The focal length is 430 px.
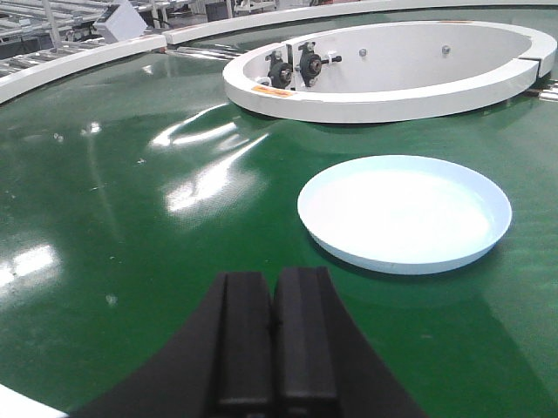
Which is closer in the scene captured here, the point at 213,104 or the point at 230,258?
the point at 230,258

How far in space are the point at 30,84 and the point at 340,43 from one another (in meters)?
0.752

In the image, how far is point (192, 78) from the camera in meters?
0.938

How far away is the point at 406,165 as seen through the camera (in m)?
0.457

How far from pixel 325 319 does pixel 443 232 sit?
0.997ft

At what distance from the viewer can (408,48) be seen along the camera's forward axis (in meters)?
1.098

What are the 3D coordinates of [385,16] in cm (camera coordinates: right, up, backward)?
(37.7, 56.9, -141.2)

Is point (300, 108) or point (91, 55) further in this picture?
point (91, 55)

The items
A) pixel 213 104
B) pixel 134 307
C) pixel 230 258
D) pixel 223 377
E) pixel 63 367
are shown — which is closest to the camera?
pixel 223 377

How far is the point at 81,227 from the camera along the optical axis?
448 mm

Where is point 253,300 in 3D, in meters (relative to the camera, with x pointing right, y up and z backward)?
(-0.004, -0.026, -0.104)

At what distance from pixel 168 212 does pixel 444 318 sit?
0.284 metres

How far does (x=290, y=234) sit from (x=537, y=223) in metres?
0.211

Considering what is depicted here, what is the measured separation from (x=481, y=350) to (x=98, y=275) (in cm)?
29.9

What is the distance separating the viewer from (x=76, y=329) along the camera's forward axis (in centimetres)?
32.1

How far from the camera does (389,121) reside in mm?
596

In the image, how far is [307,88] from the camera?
43.06 inches

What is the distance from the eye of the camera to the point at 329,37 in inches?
42.56

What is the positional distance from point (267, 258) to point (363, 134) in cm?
27.9

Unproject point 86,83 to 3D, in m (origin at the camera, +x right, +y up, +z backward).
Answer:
(-0.423, 0.250, -0.999)

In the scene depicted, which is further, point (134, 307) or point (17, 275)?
point (17, 275)

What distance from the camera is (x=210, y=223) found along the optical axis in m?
0.427

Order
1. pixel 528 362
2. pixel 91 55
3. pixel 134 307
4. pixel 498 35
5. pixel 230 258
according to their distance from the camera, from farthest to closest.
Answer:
1. pixel 91 55
2. pixel 498 35
3. pixel 230 258
4. pixel 134 307
5. pixel 528 362
